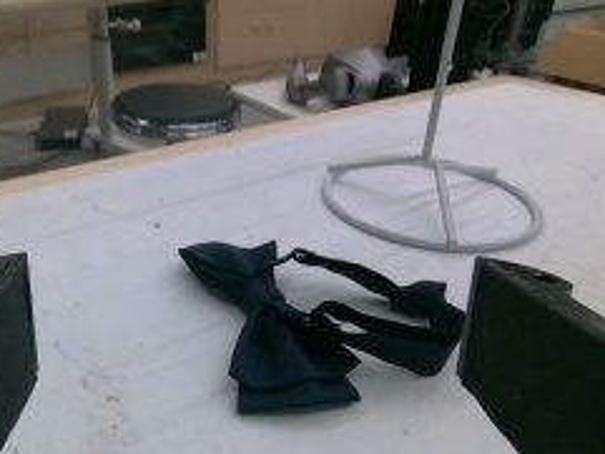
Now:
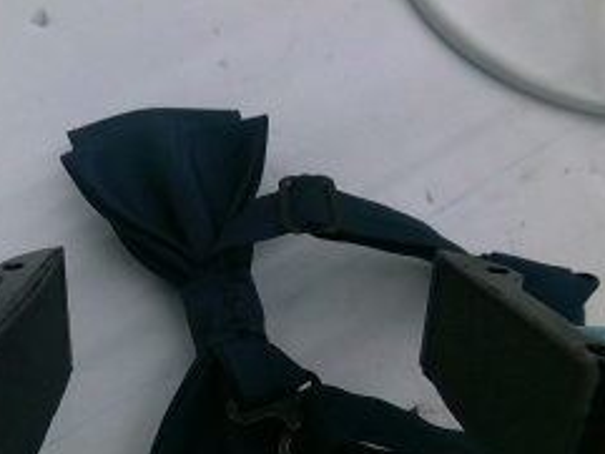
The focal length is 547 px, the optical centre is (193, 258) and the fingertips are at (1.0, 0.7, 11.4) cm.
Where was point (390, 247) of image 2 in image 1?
[354, 276]
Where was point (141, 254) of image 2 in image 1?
[220, 285]
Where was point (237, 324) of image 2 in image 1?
[272, 295]
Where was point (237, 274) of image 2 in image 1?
[269, 277]
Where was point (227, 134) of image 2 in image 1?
[257, 244]
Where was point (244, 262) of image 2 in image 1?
[271, 273]
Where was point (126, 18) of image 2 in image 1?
[200, 224]
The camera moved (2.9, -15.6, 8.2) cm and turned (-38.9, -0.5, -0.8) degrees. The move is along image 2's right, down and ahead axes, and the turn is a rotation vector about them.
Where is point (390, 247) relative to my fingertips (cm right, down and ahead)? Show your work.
In image 1: (354, 276)
Lens distortion: small
Corrected for the turn = (354, 276) rotated by (38.9, 0.5, 0.8) degrees = (403, -152)
Shift in y = -152 − 247 = -399 px
Pixels from centre = -152 − 258 = -410 px
Depth = (focal length × move down − pixels from centre × move ahead) ÷ shift = (547 × (-15.6) − (-410) × 8.2) ÷ (-399) = (-8533.2 − (-3362)) ÷ (-399) = -5171.2 ÷ (-399) = 13.0 cm
Right of the camera = (x − centre x) × depth ÷ focal length = (390 − 193) × 13.0 ÷ 547 = 4.7 cm
Down from the camera = (y − centre y) × depth ÷ focal length = (247 − 258) × 13.0 ÷ 547 = -0.3 cm
From the fingertips = (right, down, depth) − fingertips = (4.7, -0.3, 13.0) − (1.0, 0.7, 11.4) = (3.7, -1.0, 1.6) cm
If I closed now, would that point be between the fingertips? no
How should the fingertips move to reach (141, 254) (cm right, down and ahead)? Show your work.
In image 1: (220, 285)
Lens distortion: small
Corrected for the turn = (220, 285) rotated by (38.9, 0.5, 0.8) degrees = (235, -140)
Shift in y = -140 − 254 = -394 px
Pixels from centre = -140 − 258 = -398 px
Depth = (focal length × move down − pixels from centre × move ahead) ÷ shift = (547 × (-15.6) − (-398) × 8.2) ÷ (-394) = (-8533.2 − (-3263.6)) ÷ (-394) = -5269.6 ÷ (-394) = 13.4 cm
Right of the camera = (x − centre x) × depth ÷ focal length = (141 − 193) × 13.4 ÷ 547 = -1.3 cm
Down from the camera = (y − centre y) × depth ÷ focal length = (254 − 258) × 13.4 ÷ 547 = -0.1 cm
From the fingertips = (right, down, depth) − fingertips = (-1.3, -0.1, 13.4) − (1.0, 0.7, 11.4) = (-2.3, -0.8, 2.0) cm
If I closed now, would that point be between the fingertips? no
